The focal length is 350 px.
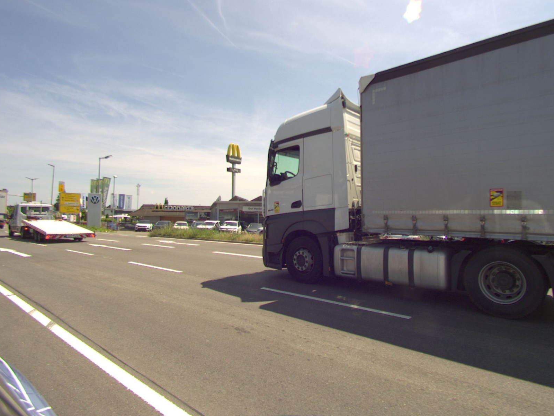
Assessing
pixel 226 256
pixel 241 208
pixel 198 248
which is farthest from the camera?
pixel 241 208

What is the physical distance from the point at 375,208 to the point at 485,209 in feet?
6.08

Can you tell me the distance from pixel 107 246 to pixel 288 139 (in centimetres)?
1284

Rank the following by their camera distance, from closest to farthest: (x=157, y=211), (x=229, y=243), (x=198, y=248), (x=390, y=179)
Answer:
(x=390, y=179), (x=198, y=248), (x=229, y=243), (x=157, y=211)

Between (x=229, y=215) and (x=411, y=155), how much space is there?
36479 mm

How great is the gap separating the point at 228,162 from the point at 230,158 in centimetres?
82

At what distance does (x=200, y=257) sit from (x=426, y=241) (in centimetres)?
757

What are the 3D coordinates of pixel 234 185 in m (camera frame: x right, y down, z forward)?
(-6.79, -3.47, 56.27)

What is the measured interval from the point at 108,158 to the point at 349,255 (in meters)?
41.7

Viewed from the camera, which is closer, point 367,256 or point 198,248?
point 367,256

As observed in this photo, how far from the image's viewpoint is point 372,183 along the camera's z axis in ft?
20.6

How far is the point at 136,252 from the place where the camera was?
14.2m

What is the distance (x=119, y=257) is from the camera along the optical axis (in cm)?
1206

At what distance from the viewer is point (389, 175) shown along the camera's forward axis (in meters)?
5.99

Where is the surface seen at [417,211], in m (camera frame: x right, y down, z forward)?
(2.32, 0.06, 5.63)

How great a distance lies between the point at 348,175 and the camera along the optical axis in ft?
21.4

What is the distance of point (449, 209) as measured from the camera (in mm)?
5235

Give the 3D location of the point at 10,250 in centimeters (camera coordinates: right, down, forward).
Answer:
(-1112, 170, 1487)

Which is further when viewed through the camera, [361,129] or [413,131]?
[413,131]

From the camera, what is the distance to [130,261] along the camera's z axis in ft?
35.6

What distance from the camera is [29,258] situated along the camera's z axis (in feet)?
38.7

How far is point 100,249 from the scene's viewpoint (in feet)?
49.5
